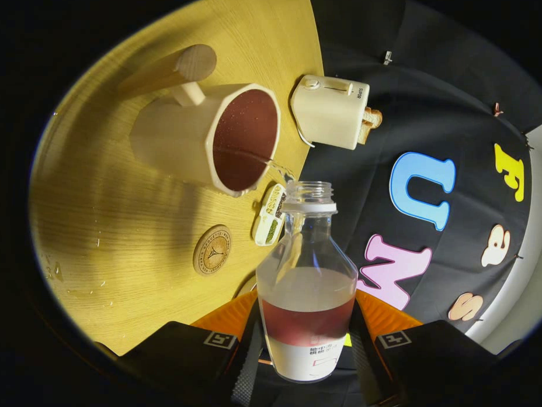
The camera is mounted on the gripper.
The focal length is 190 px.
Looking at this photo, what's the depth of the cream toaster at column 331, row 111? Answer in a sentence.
It's 13.6 inches away.
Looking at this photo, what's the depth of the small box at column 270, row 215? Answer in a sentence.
It's 16.2 inches away.
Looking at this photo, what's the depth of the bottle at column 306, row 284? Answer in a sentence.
It's 3.6 inches away.
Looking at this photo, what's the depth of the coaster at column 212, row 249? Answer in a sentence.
It's 10.2 inches away.
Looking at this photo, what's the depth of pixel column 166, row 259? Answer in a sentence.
It's 7.3 inches away.
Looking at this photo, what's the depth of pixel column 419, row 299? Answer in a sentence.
It's 20.3 inches away.
